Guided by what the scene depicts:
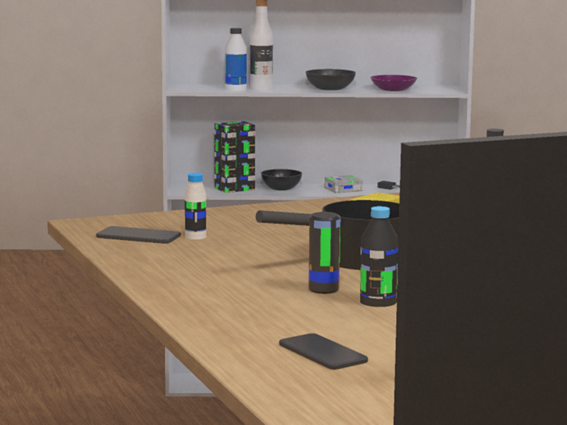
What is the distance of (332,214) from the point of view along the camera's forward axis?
2456 millimetres

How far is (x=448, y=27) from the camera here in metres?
3.802

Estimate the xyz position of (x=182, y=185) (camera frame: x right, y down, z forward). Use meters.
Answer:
(-0.270, -0.071, 3.851)

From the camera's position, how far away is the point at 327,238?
243.9cm

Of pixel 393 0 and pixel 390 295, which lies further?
pixel 393 0

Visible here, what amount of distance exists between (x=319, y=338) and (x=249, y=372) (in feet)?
0.561

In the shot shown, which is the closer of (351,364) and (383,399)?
(383,399)

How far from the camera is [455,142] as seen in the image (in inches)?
56.31

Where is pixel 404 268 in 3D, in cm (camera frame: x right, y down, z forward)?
(12.1, 5.6, 143.9)

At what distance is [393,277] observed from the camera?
2.389 metres

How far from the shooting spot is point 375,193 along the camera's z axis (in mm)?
3127

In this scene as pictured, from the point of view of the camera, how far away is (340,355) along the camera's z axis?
211.9cm

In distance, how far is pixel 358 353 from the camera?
2.126 metres

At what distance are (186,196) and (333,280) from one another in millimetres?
476

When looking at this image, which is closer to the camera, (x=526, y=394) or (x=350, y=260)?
(x=526, y=394)

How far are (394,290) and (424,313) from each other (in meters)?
0.946

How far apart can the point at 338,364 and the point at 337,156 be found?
6.016ft

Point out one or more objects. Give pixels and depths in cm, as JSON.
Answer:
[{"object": "bottle", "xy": [378, 261], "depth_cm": 237.3}, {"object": "can", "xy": [324, 252], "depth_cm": 244.4}]
